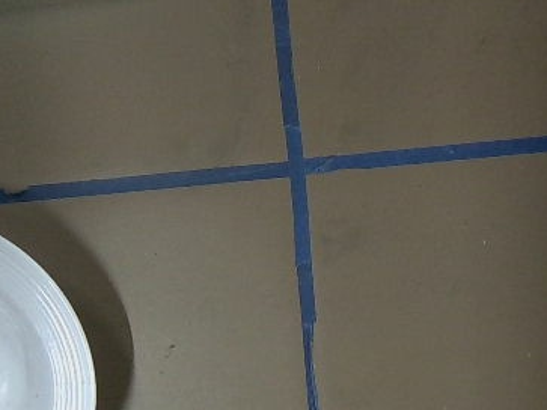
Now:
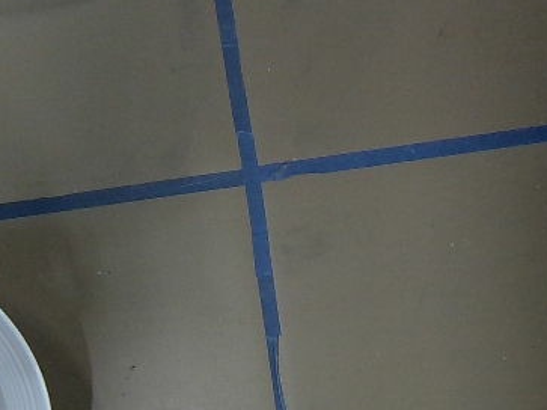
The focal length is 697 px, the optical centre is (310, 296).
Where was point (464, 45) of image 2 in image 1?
[505, 54]
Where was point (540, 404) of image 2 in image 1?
out of view
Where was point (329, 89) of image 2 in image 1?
[374, 90]
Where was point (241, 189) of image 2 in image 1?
[287, 180]
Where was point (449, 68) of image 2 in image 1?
[489, 75]
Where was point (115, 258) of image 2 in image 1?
[162, 241]
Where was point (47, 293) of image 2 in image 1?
[95, 271]
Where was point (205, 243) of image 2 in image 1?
[249, 230]
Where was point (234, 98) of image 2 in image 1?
[284, 94]
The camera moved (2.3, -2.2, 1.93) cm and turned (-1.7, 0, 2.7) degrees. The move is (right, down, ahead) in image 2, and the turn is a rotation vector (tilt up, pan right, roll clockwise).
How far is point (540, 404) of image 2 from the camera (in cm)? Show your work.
Match in image 1: out of view, so can't triangulate
Depth: about 45.8 cm
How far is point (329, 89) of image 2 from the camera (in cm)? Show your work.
Match in image 1: (374, 90)
Lens distortion: small
With the camera's turn undone = (374, 90) rotated by (1.7, 0, -2.7) degrees = (364, 64)
Disparity in x = 364 - 329 = 35 px
Pixels from centre = 364 - 310 = 54 px
Depth = (focal length * move right - pixels from centre * move ahead) / disparity = (697 * 2.3 - 54 * 1.93) / 35 = (1603.1 - 104.22) / 35 = 1498.88 / 35 = 42.8 cm
